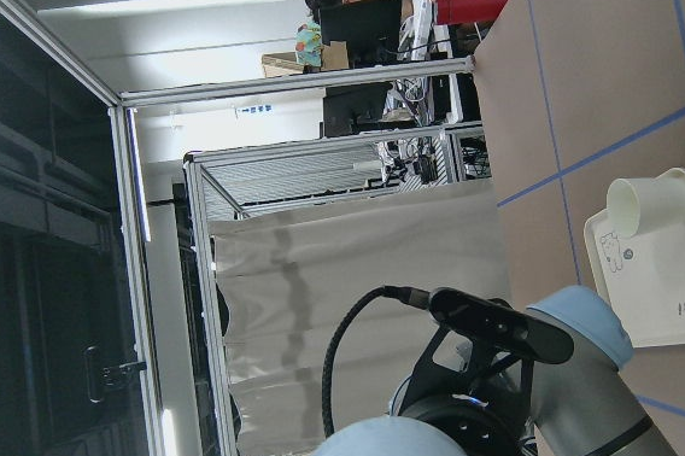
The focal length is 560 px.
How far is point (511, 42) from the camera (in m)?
1.201
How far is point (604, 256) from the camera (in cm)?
93.1
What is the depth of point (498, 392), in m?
0.380
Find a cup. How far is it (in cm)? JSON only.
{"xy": [643, 205], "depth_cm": 66.6}
